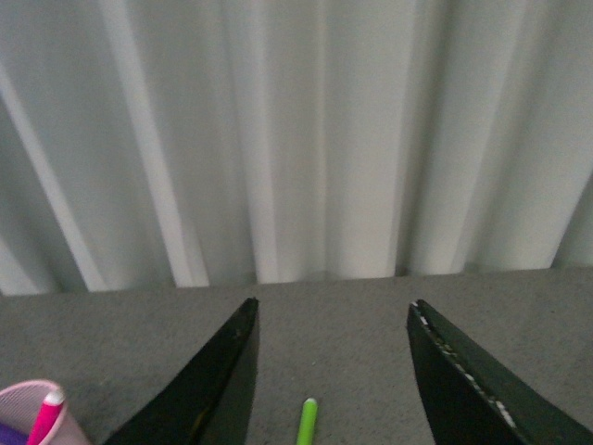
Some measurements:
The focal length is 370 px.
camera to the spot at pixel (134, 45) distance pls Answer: 396mm
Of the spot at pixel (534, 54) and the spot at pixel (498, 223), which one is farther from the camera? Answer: The spot at pixel (498, 223)
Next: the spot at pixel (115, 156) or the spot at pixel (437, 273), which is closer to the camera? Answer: The spot at pixel (115, 156)
